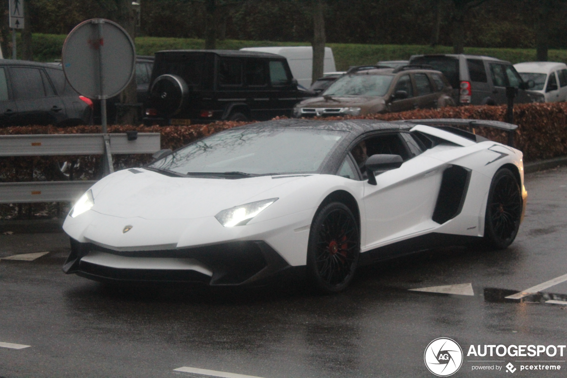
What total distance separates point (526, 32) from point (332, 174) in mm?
61523

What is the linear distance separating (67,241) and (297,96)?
10.8 m

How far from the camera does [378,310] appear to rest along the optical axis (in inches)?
229

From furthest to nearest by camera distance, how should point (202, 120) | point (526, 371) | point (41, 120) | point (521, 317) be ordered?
point (202, 120) > point (41, 120) > point (521, 317) > point (526, 371)

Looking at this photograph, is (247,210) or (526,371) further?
(247,210)

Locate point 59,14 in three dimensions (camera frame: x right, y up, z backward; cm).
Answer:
(-1269, 987, -4803)

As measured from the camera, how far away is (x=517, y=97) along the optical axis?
21453mm

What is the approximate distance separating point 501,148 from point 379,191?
2.05 m

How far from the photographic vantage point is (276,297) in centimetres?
614

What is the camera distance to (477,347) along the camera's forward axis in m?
4.89

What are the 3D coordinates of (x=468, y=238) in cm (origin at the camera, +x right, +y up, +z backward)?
(167, -45, -762)

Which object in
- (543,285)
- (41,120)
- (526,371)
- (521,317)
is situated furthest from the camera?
(41,120)

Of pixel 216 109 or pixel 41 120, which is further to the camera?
pixel 216 109

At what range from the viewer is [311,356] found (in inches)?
185

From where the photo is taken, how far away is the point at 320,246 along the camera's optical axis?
238 inches

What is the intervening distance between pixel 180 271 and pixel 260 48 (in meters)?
23.5

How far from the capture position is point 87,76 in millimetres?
9281

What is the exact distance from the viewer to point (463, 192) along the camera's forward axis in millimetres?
7480

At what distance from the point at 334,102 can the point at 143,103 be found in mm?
4395

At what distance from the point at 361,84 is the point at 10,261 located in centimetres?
1109

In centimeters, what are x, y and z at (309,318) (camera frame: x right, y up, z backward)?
(17, -85, -555)

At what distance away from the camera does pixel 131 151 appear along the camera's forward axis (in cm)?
945
